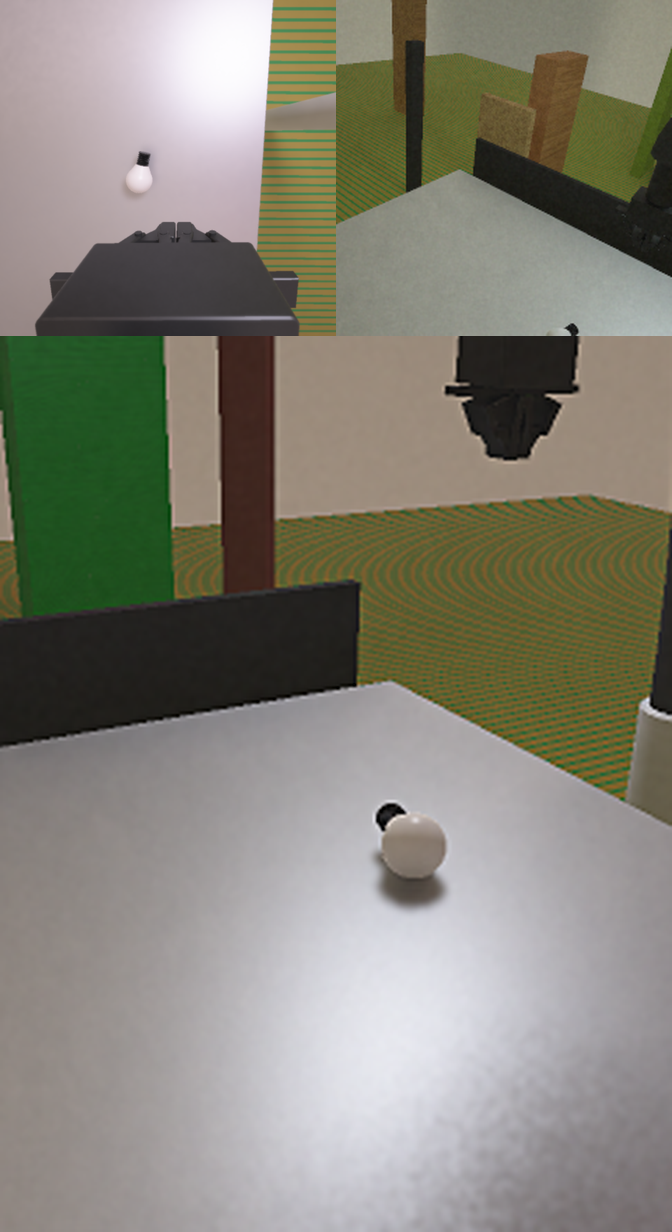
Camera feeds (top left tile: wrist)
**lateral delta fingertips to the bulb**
Left: 78 mm.

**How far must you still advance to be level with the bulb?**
276 mm.

